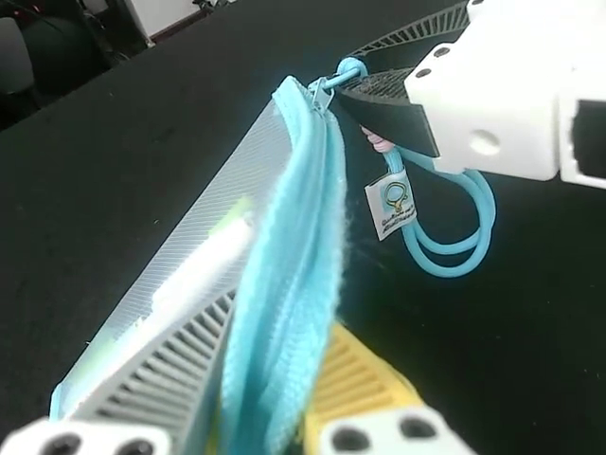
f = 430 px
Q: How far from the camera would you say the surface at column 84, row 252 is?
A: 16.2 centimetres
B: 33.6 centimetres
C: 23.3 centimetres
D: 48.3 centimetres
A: B
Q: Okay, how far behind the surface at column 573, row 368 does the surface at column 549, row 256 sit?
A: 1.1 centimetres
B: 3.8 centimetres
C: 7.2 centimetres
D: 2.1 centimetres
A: B
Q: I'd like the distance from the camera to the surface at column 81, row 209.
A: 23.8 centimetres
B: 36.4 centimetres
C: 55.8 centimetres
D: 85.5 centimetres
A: B
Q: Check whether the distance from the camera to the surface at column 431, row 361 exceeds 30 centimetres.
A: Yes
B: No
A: B
